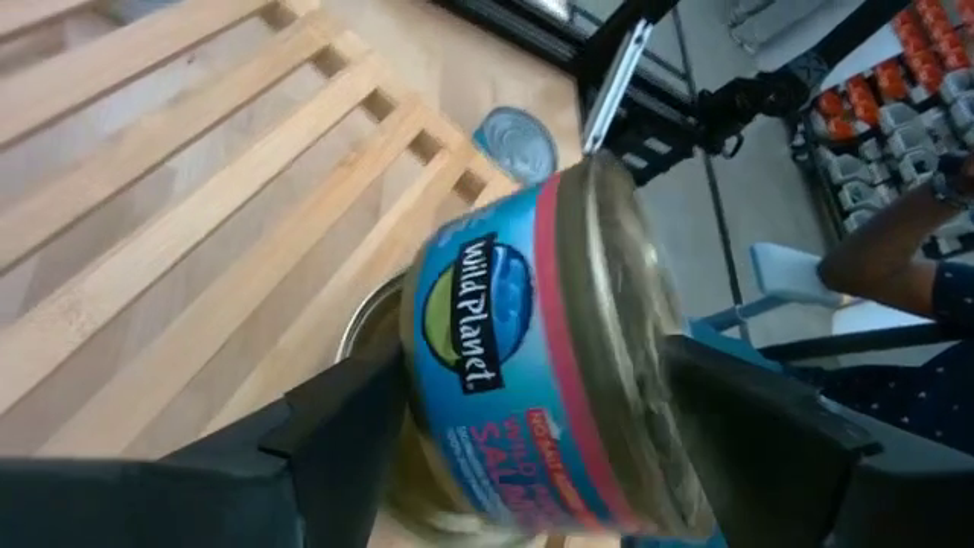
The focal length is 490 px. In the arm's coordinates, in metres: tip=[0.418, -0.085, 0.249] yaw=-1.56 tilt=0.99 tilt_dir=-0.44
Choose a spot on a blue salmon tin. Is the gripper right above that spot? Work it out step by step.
Blue salmon tin: at (531, 358)
Where the gripper would land: (389, 432)
Error right in the image ≈ -0.014 m (measured in the arm's xy plane; from this camera angle, the point appears right of the landing spot)
Error up in the image ≈ -0.007 m (measured in the arm's xy plane; from this camera angle, the point appears above the landing spot)
Image right, in the arm's axes = (cos(yaw), sin(yaw)) = (cos(-1.56), sin(-1.56)) = (0.011, -1.000)
Image up, in the arm's axes = (-sin(yaw), cos(yaw)) = (1.000, 0.011)
Move = error right × image right + error up × image up = -0.014 × (0.011, -1.000) + (-0.007) × (1.000, 0.011) = (-0.007, 0.014) m
New position = tip + move = (0.418, -0.085) + (-0.007, 0.014) = (0.411, -0.071) m
Distance to move = √((-0.007)² + 0.014²) = 0.016 m
Lined up (within 0.02 m)? 0.016 < 0.02, so yes
